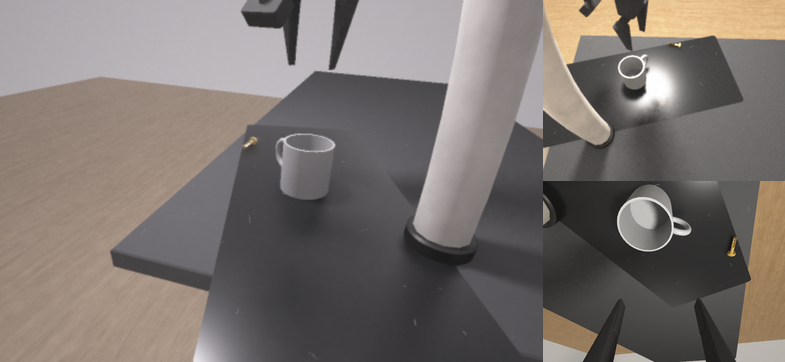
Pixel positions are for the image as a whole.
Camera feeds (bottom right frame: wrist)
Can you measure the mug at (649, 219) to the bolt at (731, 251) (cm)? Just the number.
21.0
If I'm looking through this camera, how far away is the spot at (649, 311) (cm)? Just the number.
53.9
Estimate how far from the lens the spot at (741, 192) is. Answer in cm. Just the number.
22.4
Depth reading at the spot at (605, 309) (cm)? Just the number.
53.4
